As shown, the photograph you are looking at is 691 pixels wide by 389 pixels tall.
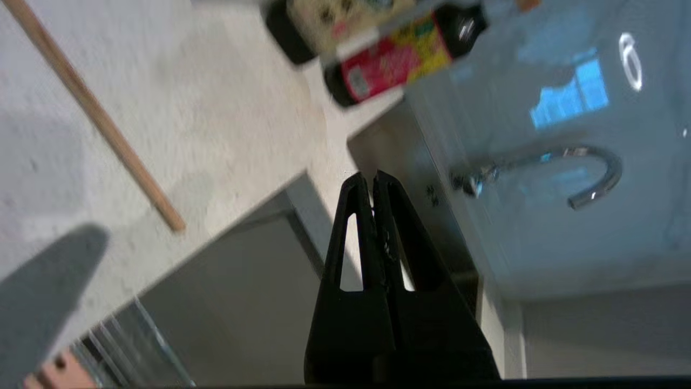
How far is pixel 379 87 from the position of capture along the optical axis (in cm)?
42.3

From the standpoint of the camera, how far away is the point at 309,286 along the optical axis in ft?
1.649

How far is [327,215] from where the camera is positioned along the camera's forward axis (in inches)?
15.58
